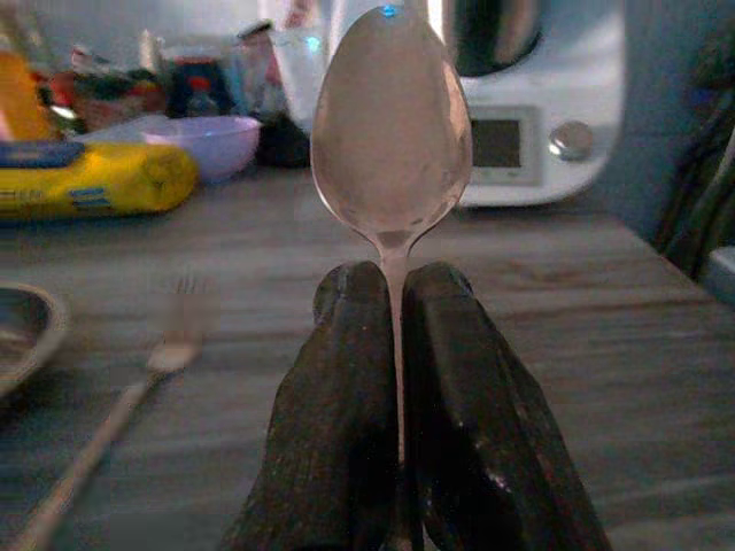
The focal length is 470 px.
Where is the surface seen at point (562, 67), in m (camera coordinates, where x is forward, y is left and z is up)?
(0.445, -0.187, 0.195)

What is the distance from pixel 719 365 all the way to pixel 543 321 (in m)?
0.088

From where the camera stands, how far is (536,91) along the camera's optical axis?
44.1 cm

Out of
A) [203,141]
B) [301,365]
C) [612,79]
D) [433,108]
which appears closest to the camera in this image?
[301,365]

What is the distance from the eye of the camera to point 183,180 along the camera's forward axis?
1.589ft

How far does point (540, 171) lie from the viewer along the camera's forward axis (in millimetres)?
419

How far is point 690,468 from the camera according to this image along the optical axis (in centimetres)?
18.4

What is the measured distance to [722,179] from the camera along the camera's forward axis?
58.2cm

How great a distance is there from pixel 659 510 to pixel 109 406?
237 millimetres

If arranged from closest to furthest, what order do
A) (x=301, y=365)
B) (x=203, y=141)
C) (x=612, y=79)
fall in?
(x=301, y=365) → (x=612, y=79) → (x=203, y=141)

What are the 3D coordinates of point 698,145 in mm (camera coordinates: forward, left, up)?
(628, -449, 169)

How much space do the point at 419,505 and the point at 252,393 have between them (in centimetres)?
17.3

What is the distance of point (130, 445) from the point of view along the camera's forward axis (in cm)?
20.1

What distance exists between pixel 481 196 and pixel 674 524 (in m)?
0.300

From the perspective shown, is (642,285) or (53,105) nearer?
(642,285)

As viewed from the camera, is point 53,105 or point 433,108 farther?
point 53,105

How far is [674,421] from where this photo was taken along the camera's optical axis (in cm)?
20.7

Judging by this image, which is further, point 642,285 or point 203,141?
point 203,141

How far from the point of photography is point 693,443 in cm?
19.5

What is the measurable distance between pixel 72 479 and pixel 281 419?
0.177 m

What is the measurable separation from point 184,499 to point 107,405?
0.075m

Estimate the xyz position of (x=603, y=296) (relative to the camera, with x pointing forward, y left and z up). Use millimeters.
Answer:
(305, -155, -17)

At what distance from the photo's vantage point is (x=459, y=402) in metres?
0.060
